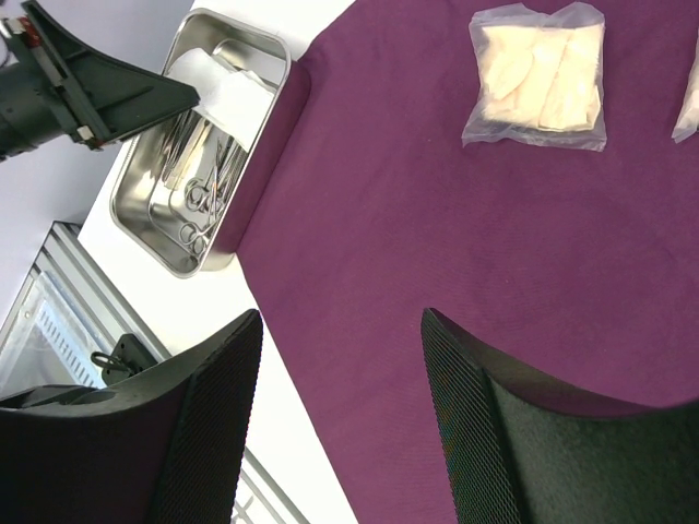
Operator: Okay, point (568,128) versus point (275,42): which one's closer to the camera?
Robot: point (568,128)
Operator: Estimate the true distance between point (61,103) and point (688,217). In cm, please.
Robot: 43.8
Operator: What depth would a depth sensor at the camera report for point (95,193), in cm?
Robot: 59.3
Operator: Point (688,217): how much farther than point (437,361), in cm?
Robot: 13.7
